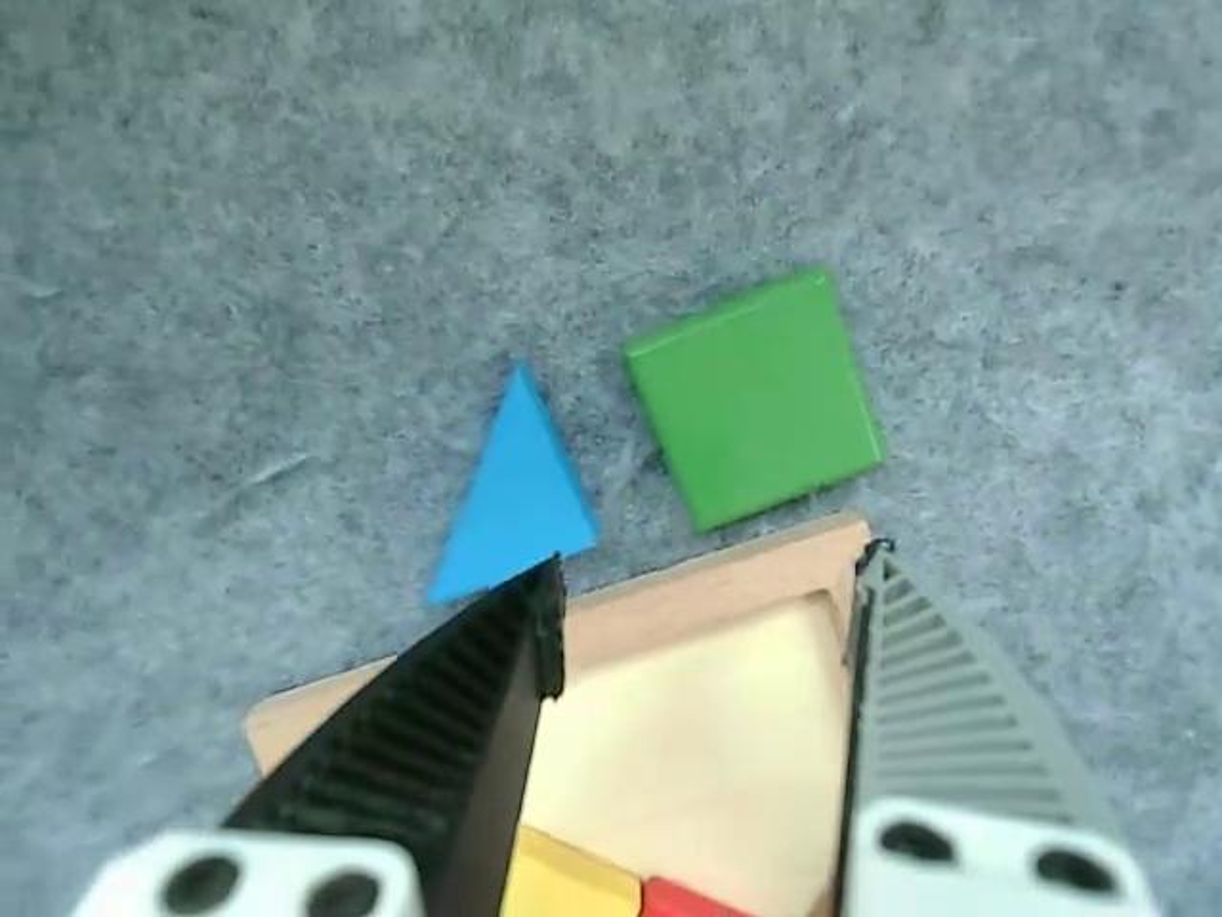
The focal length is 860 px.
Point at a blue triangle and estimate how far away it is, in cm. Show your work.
Position in the image: (524, 514)
Opposite edges: (472, 481), (595, 529)
Apparent size = √((595 − 472)² + (529 − 481)²) = 132 px
Physical size ≈ 2.3 cm
Depth = focal length × physical size ÷ apparent size = 860 × 2.3 ÷ 132 = 15.0 cm
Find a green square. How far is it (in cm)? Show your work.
Position in the image: (749, 386)
Opposite edges: (659, 437), (853, 363)
Apparent size = √((853 − 659)² + (437 − 363)²) = 208 px
Physical size ≈ 3.4 cm
Depth = focal length × physical size ÷ apparent size = 860 × 3.4 ÷ 208 = 14.1 cm
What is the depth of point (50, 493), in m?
0.161
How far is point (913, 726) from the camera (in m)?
0.087
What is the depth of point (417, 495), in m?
0.160
